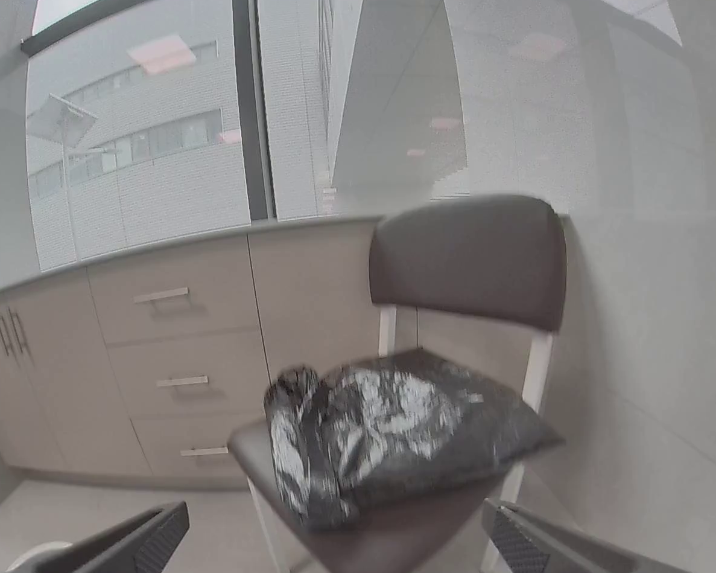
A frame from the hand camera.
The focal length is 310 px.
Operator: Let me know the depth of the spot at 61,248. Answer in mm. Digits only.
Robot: 1084
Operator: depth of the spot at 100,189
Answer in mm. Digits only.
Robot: 1086
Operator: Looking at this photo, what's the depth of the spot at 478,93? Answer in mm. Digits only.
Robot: 1102
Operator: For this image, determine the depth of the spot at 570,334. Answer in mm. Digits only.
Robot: 753
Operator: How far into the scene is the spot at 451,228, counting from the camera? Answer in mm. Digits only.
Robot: 522
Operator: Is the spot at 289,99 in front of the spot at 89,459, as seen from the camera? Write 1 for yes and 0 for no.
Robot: 0
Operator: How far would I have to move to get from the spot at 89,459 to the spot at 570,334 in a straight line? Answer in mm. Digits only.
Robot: 1536
